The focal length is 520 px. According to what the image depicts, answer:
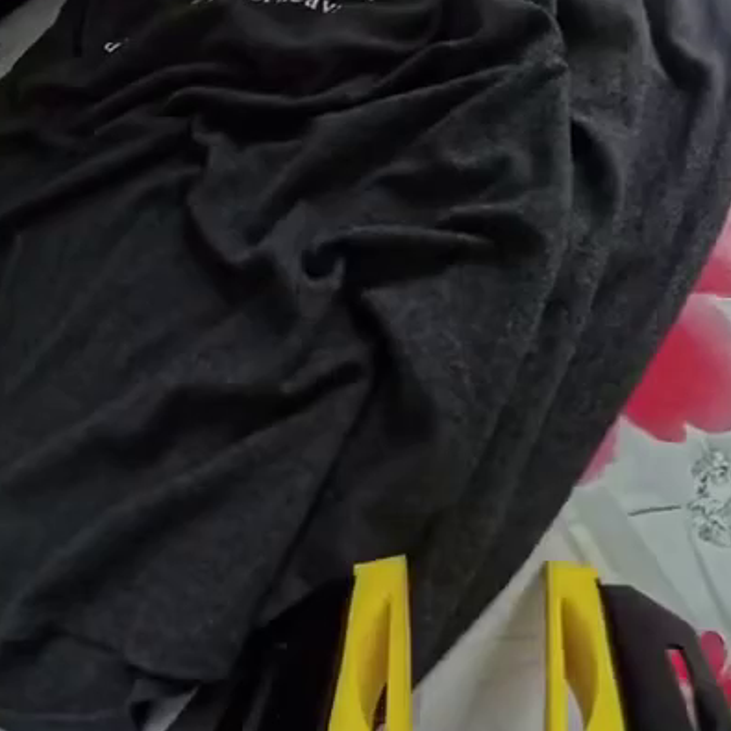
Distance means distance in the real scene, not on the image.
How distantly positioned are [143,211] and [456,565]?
212 mm

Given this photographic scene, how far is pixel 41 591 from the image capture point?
18.4 centimetres

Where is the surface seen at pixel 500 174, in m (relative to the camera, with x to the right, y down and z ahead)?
(0.045, -0.072, 0.188)

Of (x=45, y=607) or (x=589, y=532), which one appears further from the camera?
(x=45, y=607)

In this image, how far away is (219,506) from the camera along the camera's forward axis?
17.8cm

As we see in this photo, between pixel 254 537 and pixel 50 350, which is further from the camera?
pixel 50 350

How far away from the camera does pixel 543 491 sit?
153 millimetres

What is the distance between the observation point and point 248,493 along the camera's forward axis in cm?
17.6

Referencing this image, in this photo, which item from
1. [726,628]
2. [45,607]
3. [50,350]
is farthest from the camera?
[50,350]

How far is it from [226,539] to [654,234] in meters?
0.184

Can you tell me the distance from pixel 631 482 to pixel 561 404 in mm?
34

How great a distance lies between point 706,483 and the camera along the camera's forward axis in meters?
0.142

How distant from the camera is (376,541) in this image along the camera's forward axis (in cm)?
15.7

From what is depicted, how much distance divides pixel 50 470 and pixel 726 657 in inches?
10.72

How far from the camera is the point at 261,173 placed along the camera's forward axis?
0.744ft

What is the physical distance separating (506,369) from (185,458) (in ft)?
0.393

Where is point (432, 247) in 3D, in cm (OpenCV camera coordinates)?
(2.2, -4.2, 18.6)

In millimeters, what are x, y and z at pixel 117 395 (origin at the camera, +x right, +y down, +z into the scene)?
(-102, 6, 210)

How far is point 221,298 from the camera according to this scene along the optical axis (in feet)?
0.695

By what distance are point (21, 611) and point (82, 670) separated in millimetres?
38

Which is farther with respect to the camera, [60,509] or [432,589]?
[60,509]

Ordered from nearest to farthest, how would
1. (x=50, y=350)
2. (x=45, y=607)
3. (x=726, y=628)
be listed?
1. (x=726, y=628)
2. (x=45, y=607)
3. (x=50, y=350)

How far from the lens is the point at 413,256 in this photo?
0.188m
